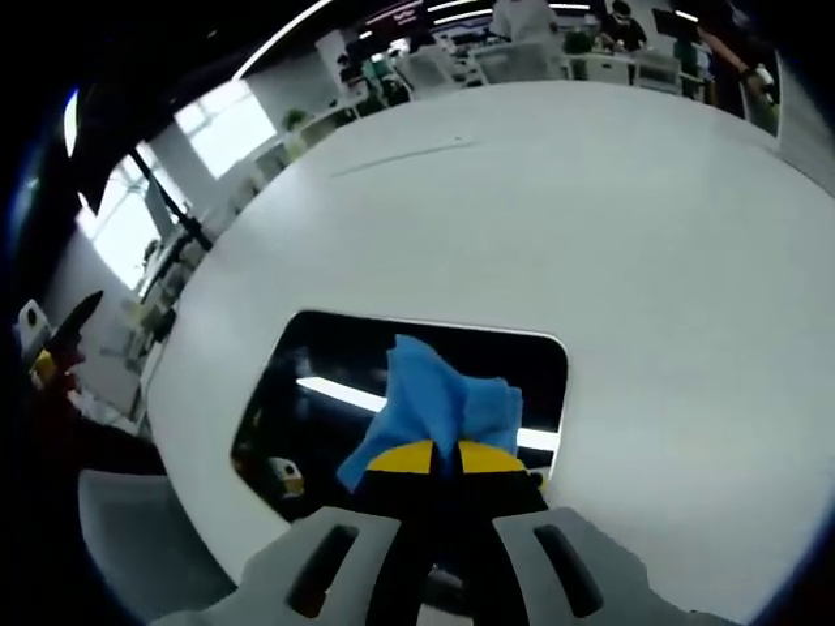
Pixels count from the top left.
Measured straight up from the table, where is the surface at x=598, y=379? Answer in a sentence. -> Relative to the table, the height of the surface at x=598, y=379 is 0.000 m.
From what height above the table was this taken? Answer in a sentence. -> The camera is 0.142 m above the table.
